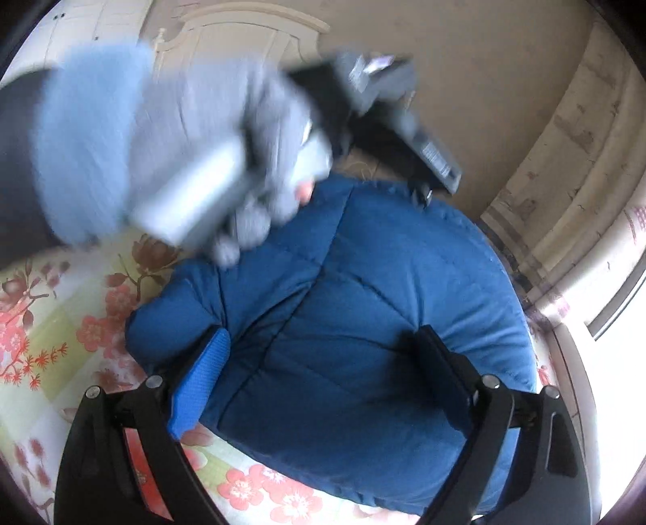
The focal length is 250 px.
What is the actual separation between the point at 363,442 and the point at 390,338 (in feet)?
0.177

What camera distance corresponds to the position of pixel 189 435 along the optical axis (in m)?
0.097

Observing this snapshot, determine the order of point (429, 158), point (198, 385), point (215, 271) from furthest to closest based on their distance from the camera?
point (429, 158), point (215, 271), point (198, 385)

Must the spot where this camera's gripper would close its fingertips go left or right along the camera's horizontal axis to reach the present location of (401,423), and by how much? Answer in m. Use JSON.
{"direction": "right", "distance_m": 0.033}

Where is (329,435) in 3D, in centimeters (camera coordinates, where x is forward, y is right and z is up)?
(8.7, 0.3, -7.1)

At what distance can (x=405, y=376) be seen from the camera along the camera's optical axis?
0.106m

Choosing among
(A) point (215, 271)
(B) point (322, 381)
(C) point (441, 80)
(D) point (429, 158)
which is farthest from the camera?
(C) point (441, 80)

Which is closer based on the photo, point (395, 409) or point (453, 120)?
point (395, 409)

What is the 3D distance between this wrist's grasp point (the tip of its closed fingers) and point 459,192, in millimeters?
1051

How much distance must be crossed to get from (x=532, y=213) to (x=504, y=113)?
18.60 inches

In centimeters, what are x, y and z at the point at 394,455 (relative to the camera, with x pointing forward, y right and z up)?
(8.0, 3.0, -8.0)

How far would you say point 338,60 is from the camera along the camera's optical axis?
0.300 feet

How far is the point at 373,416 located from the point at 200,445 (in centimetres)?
9.2

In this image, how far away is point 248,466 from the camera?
9.8 cm

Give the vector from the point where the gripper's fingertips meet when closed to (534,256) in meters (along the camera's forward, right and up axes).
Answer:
(0.369, 0.577, 0.060)

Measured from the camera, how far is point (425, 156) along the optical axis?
0.477 ft

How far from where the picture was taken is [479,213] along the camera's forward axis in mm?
931

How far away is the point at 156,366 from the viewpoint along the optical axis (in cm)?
8.5

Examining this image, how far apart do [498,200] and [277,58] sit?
1.093 metres

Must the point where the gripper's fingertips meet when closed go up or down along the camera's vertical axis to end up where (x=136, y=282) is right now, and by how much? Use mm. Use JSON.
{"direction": "up", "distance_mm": 24}

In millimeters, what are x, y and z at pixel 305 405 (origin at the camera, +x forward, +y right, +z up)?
(96, -7, -60)

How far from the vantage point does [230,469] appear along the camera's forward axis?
0.092 metres

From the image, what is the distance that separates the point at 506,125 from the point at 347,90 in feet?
3.542

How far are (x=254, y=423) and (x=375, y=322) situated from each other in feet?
0.251

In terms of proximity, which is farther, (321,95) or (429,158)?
(429,158)

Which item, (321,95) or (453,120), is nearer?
(321,95)

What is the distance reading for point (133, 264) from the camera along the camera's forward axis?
0.155m
